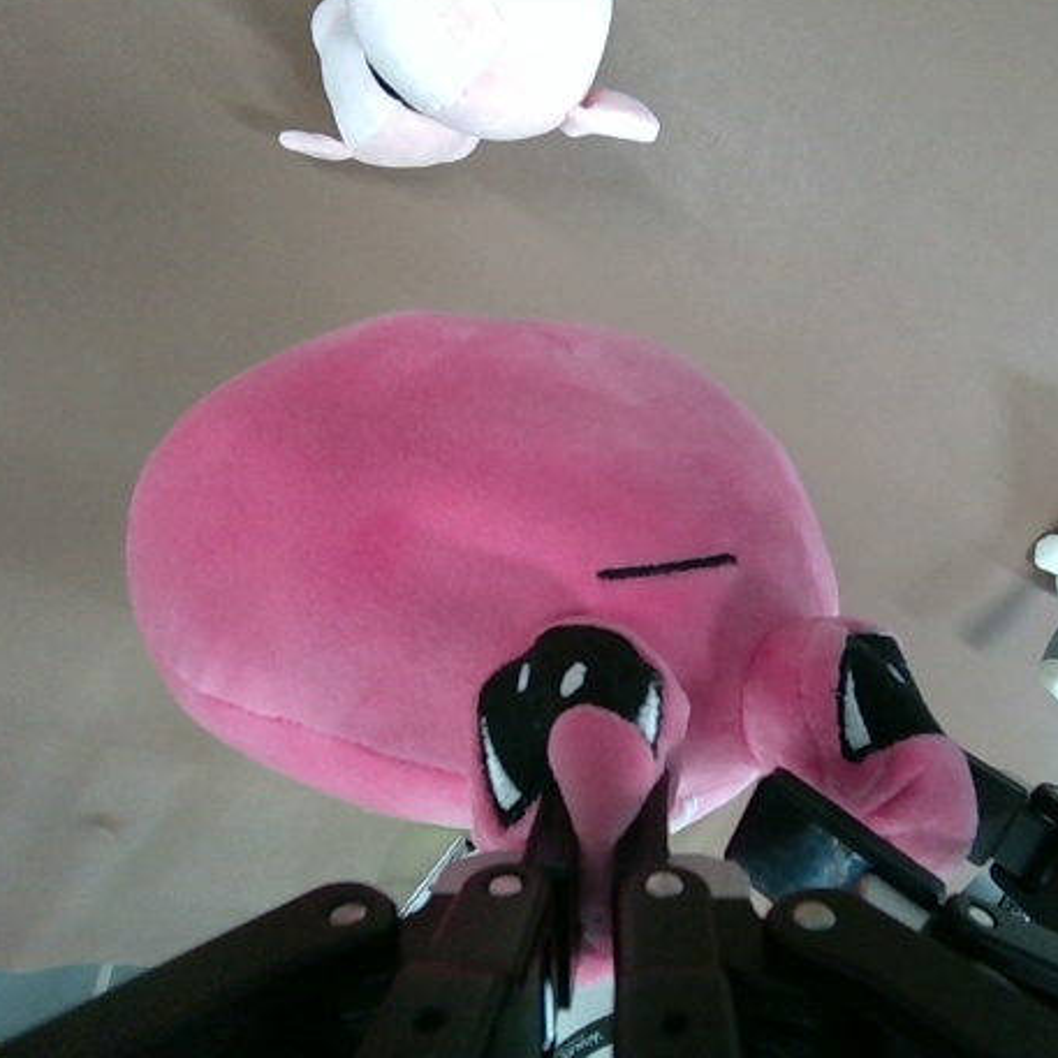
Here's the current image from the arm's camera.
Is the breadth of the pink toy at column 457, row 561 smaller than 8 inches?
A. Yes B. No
A. Yes
